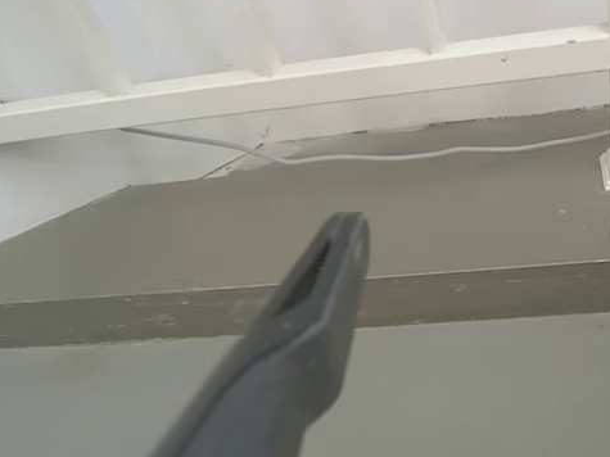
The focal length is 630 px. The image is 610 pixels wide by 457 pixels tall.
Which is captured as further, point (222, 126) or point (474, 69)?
point (222, 126)

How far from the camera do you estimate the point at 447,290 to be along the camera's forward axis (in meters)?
0.673

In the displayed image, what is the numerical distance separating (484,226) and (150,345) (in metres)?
0.435

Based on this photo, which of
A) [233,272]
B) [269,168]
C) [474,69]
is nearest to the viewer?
[474,69]

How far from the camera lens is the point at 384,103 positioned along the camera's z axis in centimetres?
98.5

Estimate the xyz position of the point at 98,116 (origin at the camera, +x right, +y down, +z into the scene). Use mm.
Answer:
(-243, -138, 840)

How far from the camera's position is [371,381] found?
67.8 cm

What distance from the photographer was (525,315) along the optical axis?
662 mm

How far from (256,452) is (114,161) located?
1012 millimetres

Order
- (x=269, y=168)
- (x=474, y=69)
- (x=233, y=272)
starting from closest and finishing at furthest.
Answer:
1. (x=474, y=69)
2. (x=233, y=272)
3. (x=269, y=168)

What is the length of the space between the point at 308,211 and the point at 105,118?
267 mm

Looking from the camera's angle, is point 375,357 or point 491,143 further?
point 491,143

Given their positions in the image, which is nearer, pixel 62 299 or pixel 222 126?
pixel 62 299

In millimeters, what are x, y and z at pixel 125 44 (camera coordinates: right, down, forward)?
(-264, -279, 1025)

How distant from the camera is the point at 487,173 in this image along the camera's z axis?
2.575 feet

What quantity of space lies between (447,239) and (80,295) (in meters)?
0.449

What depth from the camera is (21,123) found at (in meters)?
0.880

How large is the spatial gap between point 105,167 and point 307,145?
11.70 inches

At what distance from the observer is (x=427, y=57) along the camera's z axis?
66.8 centimetres

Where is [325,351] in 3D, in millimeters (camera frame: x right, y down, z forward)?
(3, 17, 89)

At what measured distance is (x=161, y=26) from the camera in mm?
1030

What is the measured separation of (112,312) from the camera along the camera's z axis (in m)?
0.846

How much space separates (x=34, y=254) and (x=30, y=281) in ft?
0.221
